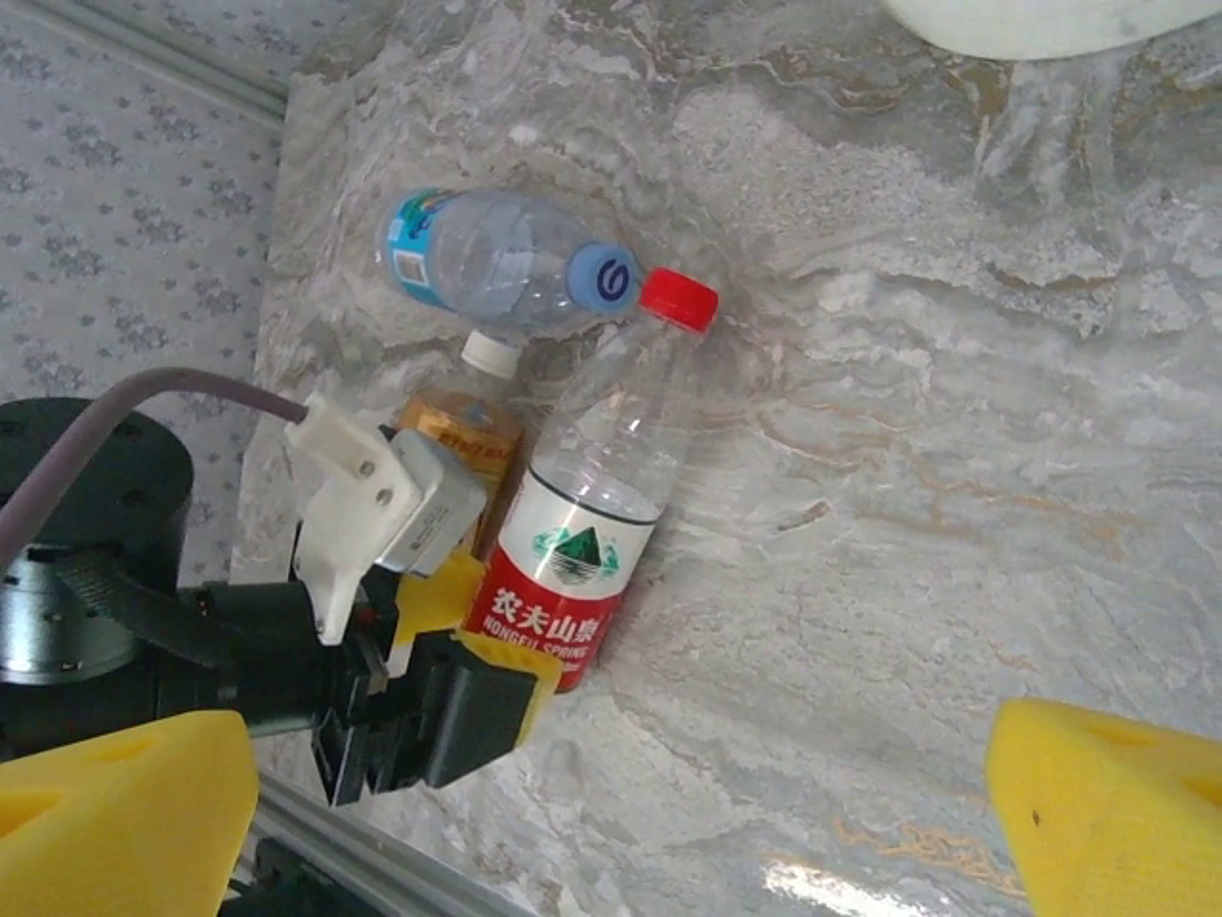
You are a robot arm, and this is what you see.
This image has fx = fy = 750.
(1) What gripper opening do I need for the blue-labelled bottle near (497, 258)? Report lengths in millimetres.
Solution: 81 millimetres.
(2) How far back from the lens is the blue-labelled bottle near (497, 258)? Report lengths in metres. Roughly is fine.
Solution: 0.38 metres.
